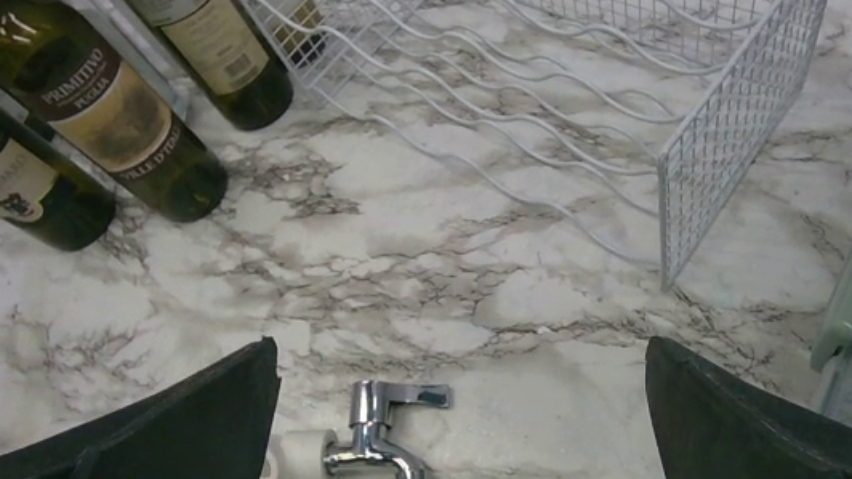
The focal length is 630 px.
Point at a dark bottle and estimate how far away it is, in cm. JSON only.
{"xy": [36, 44], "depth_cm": 40.7}
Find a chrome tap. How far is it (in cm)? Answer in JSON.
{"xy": [373, 399], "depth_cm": 41.5}
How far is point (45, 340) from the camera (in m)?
0.543
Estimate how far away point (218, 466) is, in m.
0.115
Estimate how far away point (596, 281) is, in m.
0.446
